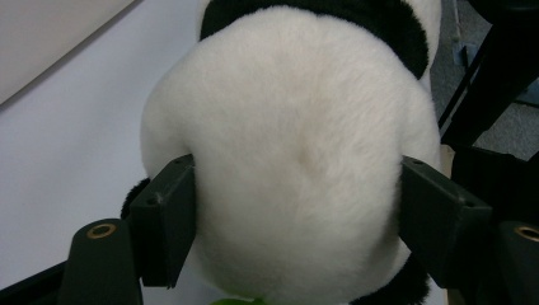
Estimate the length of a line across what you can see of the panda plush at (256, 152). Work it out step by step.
True size: about 11.9 cm
Opposite edges: (143, 152), (439, 152)
Apparent size = 439 - 143 = 296 px
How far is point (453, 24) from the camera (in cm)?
137.2
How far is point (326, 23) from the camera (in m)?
0.089
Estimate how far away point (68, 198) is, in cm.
18.6
